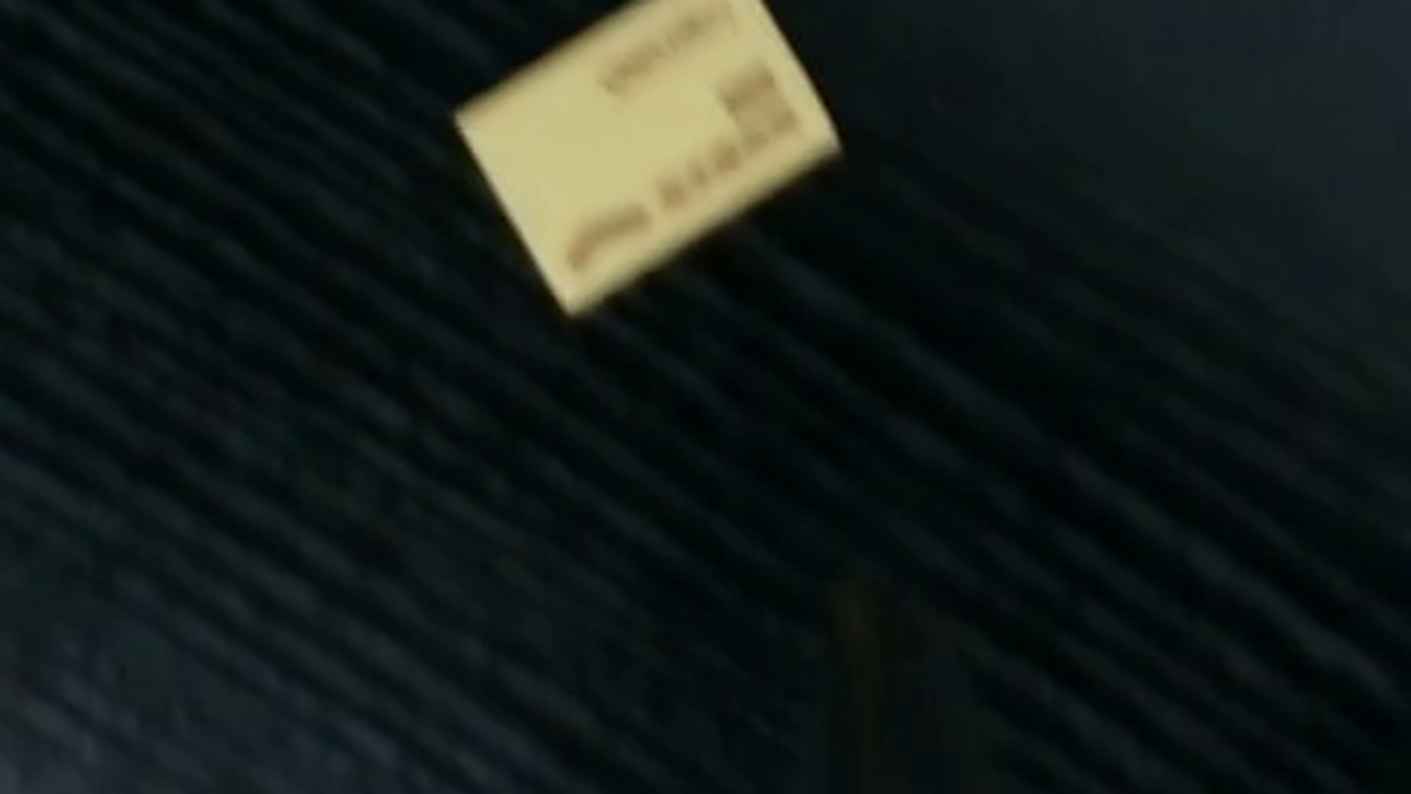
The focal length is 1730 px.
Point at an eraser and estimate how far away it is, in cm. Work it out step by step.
Position in the image: (647, 125)
Edge pixels: (508, 219), (786, 44)
Span in pixels = sqrt((786 - 508)**2 + (219 - 44)**2) = 328 px
True span ~ 3.5 cm
Distance = focal length * true span / span in pixels = 1730 * 3.5 / 328 = 18.5 cm
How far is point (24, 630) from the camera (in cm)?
18.2
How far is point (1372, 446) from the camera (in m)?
0.188
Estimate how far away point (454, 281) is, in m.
0.183
